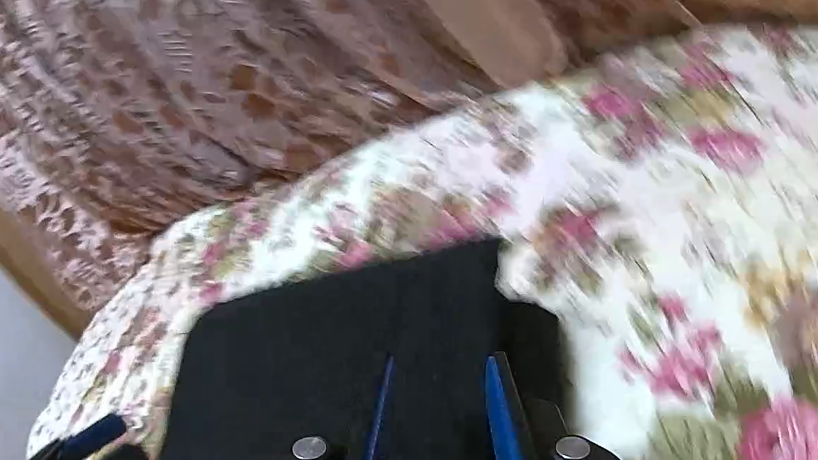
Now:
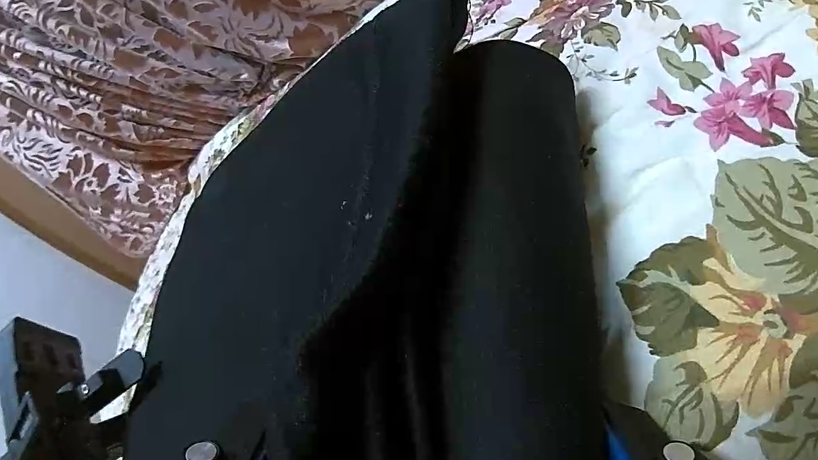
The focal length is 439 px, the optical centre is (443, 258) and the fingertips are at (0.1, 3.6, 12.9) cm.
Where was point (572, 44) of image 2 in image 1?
[564, 281]
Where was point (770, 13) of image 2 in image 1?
[718, 288]
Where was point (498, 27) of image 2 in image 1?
[501, 236]
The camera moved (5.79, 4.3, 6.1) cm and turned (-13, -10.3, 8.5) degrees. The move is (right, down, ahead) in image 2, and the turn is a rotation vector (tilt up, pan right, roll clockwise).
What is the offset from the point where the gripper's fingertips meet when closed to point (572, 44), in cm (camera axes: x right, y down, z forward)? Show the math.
Same point in image 1: (564, 281)
Lens distortion: too large to triangulate
Estimated depth ≈ 18.5 cm
Right of the camera ≈ 6.2 cm
Down from the camera ≈ -10.2 cm
From the fingertips = (right, down, depth) - fingertips = (6.2, -10.2, 18.5) - (0.1, 3.6, 12.9) = (6.1, -13.8, 5.6) cm
Would closing now pinch that exact spot? no
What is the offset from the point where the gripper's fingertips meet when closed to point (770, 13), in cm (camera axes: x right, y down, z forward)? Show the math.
Same point in image 1: (718, 288)
Lens distortion: too large to triangulate
Estimated depth ≈ 11.6 cm
Right of the camera ≈ 12.9 cm
Down from the camera ≈ -9.7 cm
From the fingertips = (right, down, depth) - fingertips = (12.9, -9.7, 11.6) - (0.1, 3.6, 12.9) = (12.8, -13.3, -1.3) cm
Would closing now pinch that exact spot? no
